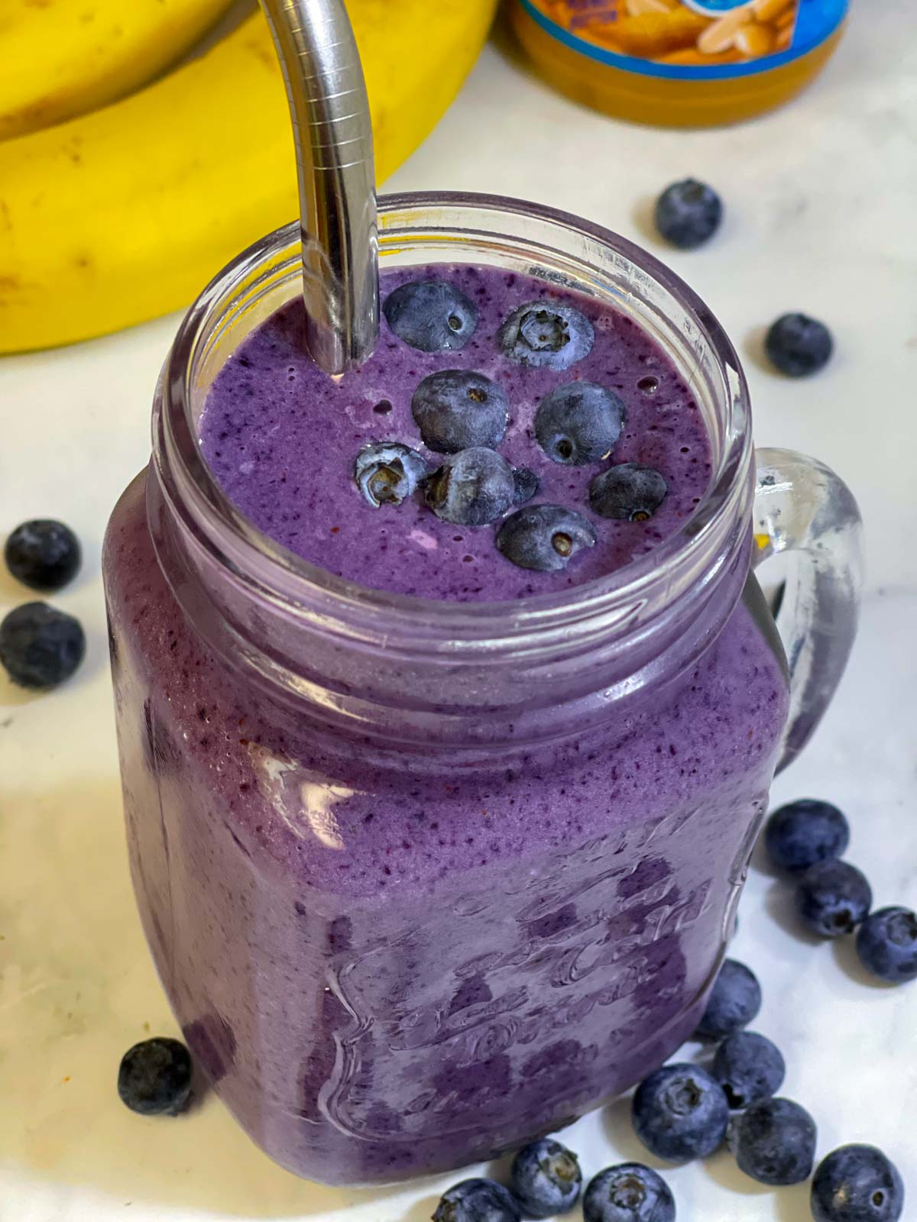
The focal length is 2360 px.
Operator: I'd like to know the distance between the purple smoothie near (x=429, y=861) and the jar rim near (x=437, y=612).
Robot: 3.3 cm.
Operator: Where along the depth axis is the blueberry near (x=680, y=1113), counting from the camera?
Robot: 34.8 cm.
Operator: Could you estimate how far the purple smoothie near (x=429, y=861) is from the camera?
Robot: 27.5 cm.
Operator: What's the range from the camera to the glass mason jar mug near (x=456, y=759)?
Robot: 27.5 cm.
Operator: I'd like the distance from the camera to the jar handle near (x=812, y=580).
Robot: 34.5 cm.
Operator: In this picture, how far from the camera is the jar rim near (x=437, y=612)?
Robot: 26.1 cm.
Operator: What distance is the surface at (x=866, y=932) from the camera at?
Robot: 37.4 cm.
